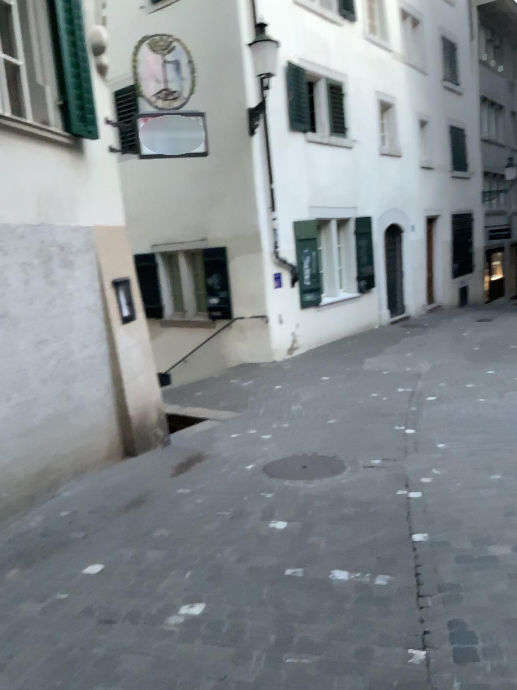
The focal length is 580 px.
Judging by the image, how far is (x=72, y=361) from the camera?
15.9ft

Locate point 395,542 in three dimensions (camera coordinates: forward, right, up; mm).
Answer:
(3318, 793, -1169)

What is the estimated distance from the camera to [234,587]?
111 inches

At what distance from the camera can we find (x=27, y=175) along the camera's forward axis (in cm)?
428

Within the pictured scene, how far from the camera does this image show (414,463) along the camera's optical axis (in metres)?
4.72

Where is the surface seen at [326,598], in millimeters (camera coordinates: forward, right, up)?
(2701, 319, -1215)

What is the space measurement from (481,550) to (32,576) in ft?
7.85

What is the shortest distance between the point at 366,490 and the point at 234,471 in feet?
3.76

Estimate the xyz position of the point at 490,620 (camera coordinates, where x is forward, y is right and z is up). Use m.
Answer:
(2.47, 0.99, -1.20)

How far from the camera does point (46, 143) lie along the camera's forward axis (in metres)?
4.55

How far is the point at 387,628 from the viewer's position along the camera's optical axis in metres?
2.44

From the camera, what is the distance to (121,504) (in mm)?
4109

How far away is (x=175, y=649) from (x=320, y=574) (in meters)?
0.91

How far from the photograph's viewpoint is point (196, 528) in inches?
142

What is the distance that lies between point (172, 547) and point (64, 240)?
8.96 feet

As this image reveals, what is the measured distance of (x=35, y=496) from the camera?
4.19m
